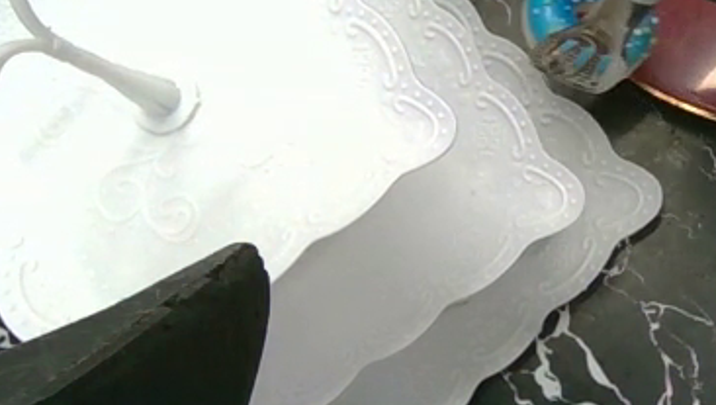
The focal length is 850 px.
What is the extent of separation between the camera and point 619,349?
468 millimetres

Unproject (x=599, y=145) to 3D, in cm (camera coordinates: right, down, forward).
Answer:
(13.9, -3.2, 46.9)

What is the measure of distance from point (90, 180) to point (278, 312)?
0.13 metres

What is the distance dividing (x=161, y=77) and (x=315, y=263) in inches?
5.35

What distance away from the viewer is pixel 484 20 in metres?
0.52

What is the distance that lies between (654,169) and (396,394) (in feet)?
0.65

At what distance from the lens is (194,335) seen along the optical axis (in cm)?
12.4

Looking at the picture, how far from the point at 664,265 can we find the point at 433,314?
17.9 centimetres

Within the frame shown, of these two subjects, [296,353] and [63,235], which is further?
[296,353]

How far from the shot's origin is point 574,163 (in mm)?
469

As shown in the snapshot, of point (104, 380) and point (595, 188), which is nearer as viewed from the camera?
point (104, 380)

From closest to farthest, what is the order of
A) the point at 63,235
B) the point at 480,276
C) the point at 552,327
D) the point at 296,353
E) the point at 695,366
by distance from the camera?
the point at 63,235 < the point at 480,276 < the point at 296,353 < the point at 695,366 < the point at 552,327

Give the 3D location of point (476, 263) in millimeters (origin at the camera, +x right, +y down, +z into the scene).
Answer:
(51, 26, 358)

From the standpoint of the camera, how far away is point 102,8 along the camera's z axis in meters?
0.30

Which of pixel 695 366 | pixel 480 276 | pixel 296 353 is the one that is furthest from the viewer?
pixel 695 366

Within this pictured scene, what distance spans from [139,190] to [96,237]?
0.02m

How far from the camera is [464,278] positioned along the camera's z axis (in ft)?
1.17

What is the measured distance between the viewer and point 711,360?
0.45 meters

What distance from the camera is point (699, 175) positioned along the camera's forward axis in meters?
0.47

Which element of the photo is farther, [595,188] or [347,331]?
[595,188]

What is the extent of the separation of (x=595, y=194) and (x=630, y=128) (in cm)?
5.0

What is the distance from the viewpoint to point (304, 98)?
0.27 m

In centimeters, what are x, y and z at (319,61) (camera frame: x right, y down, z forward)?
(-1.0, -4.4, 26.7)
